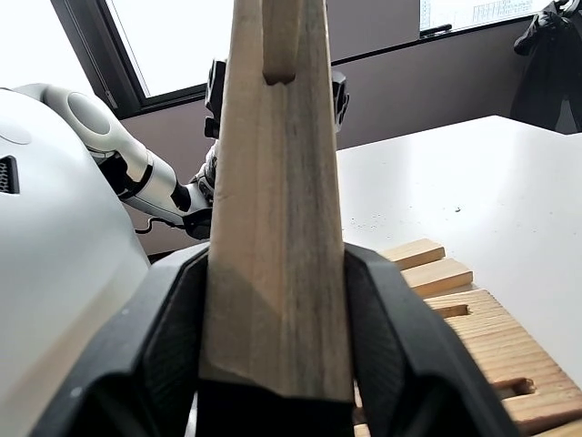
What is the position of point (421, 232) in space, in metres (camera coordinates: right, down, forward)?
(0.222, -0.003, 0.452)

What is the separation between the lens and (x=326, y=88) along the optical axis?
0.327 ft

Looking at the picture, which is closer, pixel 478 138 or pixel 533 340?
pixel 533 340

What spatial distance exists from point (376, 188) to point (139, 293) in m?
0.599

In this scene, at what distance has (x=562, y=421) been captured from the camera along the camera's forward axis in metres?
0.200

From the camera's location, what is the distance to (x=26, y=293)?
0.547 ft

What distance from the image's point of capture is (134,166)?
0.345 m

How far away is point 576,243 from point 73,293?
0.560m

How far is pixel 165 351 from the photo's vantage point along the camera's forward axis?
60 mm

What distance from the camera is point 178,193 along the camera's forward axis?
15.87 inches

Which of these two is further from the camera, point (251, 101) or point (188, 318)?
point (251, 101)

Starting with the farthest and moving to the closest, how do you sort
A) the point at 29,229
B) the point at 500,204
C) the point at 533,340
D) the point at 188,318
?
1. the point at 500,204
2. the point at 533,340
3. the point at 29,229
4. the point at 188,318

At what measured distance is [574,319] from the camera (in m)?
0.281

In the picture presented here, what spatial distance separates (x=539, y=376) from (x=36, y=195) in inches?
16.16

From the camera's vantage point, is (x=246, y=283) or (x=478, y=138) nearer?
(x=246, y=283)

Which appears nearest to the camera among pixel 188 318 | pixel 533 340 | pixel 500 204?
pixel 188 318

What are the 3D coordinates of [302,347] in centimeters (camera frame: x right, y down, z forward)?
(0.4, 3.0, 7.4)

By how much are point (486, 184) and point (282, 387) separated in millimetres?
605

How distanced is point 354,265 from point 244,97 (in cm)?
7.0

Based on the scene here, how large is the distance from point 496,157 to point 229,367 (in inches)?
28.72

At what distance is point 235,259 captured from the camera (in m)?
0.082

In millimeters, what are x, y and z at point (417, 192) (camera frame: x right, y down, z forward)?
(265, -84, 554)

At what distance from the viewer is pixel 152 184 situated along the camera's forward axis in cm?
37.0
